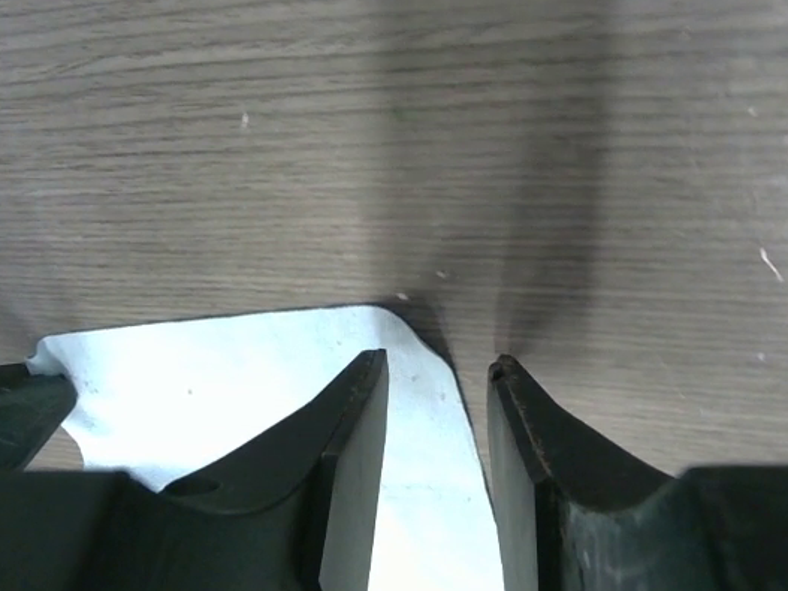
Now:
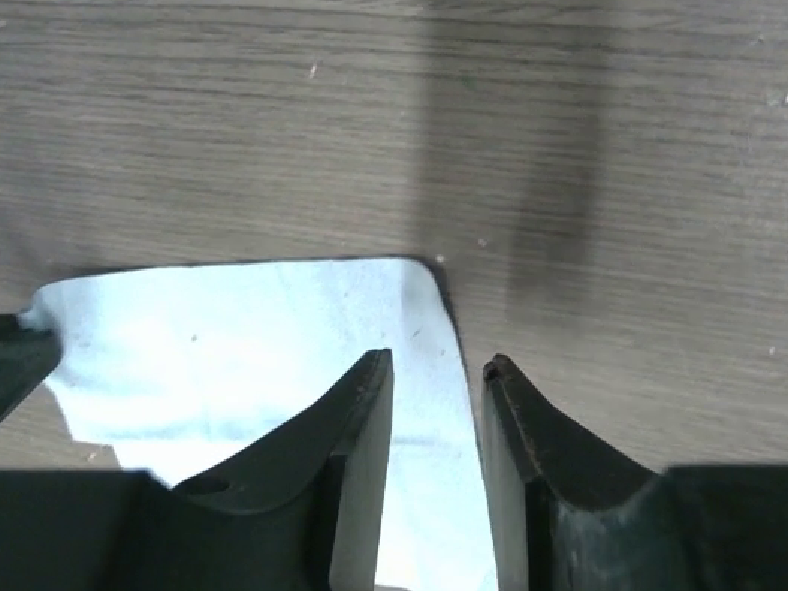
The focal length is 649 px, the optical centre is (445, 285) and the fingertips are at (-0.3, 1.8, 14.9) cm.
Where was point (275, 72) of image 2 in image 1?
[209, 126]
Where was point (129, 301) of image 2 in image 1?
[122, 355]
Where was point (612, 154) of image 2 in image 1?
[556, 170]
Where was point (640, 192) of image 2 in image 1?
[592, 205]
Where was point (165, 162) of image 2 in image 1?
[121, 227]
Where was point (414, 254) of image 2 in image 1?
[383, 296]
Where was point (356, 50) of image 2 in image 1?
[282, 94]
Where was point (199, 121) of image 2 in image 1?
[146, 184]
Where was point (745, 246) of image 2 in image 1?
[713, 250]
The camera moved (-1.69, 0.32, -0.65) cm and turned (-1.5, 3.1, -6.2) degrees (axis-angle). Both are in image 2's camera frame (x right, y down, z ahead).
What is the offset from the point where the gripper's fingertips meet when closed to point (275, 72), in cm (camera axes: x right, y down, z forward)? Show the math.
In image 1: (209, 126)
Lens distortion: small
Without the rotation = (209, 126) rotated by (1.5, -3.1, 6.2) degrees = (187, 77)
Parallax in x = 187 - 275 = -88 px
Pixels from centre = 187 - 445 = -258 px
Depth = (focal length × move right - pixels from centre × move ahead) / parallax = (649 × (-1.69) - (-258) × (-0.65)) / (-88) = (-1096.81 - 167.7) / (-88) = -1264.51 / (-88) = 14.4 cm
Right of the camera = (x - centre x) × depth / focal length = (275 - 445) × 14.4 / 649 = -3.8 cm
Down from the camera = (y - centre y) × depth / focal length = (72 - 285) × 14.4 / 649 = -4.7 cm
Offset = (right, down, depth) - fingertips = (-3.8, -4.7, 14.4) - (-0.3, 1.8, 14.9) = (-3.5, -6.5, -0.5) cm
Would the fingertips close on that exact spot? no
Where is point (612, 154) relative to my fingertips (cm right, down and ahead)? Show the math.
In image 1: (556, 170)
Lens distortion: small
Without the rotation = (556, 170) rotated by (1.5, -3.1, 6.2) degrees = (533, 164)
Parallax in x = 533 - 612 = -79 px
Pixels from centre = 533 - 445 = 88 px
Depth = (focal length × move right - pixels from centre × move ahead) / parallax = (649 × (-1.69) - 88 × (-0.65)) / (-79) = (-1096.81 - (-57.2)) / (-79) = -1039.61 / (-79) = 13.2 cm
Right of the camera = (x - centre x) × depth / focal length = (612 - 445) × 13.2 / 649 = 3.4 cm
Down from the camera = (y - centre y) × depth / focal length = (154 - 285) × 13.2 / 649 = -2.7 cm
Offset = (right, down, depth) - fingertips = (3.4, -2.7, 13.2) - (-0.3, 1.8, 14.9) = (3.7, -4.5, -1.7) cm
Would the fingertips close on that exact spot? no
